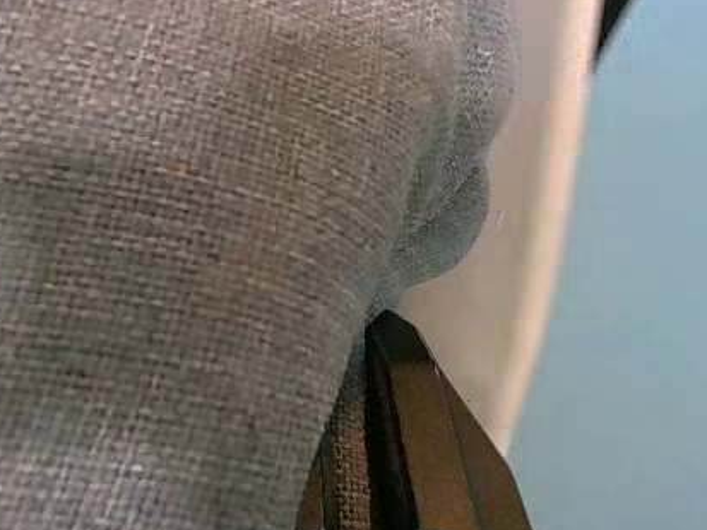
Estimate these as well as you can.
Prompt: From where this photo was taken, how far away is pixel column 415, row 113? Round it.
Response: 7 cm

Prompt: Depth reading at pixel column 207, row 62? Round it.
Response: 6 cm

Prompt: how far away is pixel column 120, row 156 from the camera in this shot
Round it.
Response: 6 cm

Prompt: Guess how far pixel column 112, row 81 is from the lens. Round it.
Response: 6 cm

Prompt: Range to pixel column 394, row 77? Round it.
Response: 7 cm

